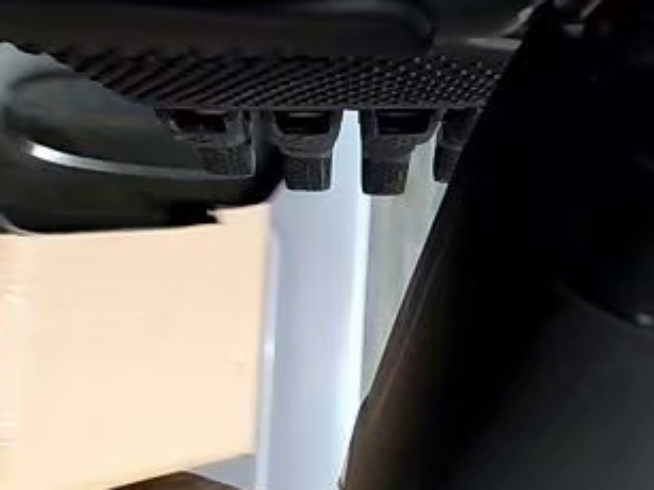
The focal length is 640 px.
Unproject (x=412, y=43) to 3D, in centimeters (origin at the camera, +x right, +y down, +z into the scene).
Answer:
(0.9, -2.1, 6.6)

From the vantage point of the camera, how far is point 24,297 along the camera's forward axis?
14.94 inches

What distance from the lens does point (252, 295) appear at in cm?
55.0

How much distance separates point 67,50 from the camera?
0.073 metres

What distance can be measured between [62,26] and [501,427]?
5.8 cm

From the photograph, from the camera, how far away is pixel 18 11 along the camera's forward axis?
0.064 metres

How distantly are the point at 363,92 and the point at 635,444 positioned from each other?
59 millimetres

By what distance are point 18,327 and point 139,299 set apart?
0.087 m

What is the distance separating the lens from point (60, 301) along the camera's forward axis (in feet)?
1.309

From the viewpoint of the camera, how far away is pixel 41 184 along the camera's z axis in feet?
1.223

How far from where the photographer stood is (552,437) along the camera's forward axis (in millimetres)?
60

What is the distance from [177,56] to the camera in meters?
0.080

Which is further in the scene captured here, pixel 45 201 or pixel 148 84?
pixel 45 201

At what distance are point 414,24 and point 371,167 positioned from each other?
0.314ft

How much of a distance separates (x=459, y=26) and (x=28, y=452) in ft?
1.317

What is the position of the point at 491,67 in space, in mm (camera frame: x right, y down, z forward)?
(22, -24, 84)

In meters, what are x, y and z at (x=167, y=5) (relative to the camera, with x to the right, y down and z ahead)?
(-0.015, -0.023, 0.063)

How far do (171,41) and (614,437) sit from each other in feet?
0.195

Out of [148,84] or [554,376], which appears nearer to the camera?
[554,376]

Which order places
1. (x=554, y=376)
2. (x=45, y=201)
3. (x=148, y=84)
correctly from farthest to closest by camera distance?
(x=45, y=201), (x=148, y=84), (x=554, y=376)

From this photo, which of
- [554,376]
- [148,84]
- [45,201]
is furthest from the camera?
[45,201]

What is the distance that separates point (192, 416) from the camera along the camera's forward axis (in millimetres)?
499
